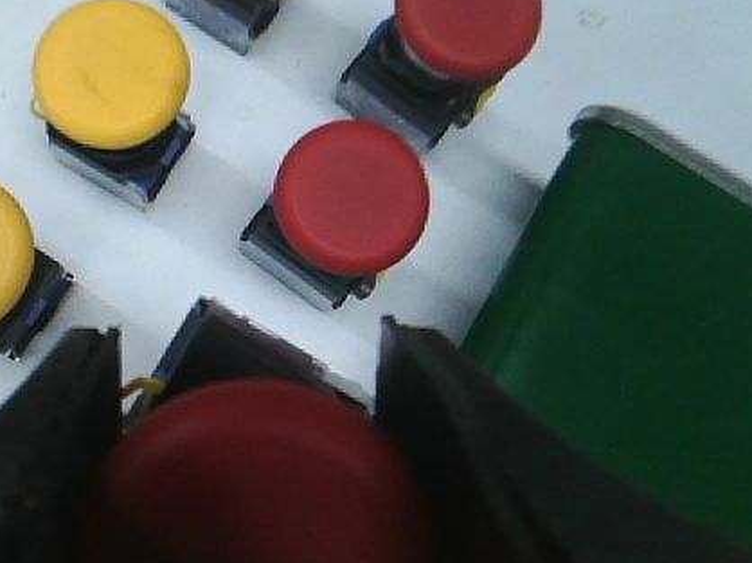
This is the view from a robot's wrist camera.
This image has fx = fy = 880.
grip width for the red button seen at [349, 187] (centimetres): 4
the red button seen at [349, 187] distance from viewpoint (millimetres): 213
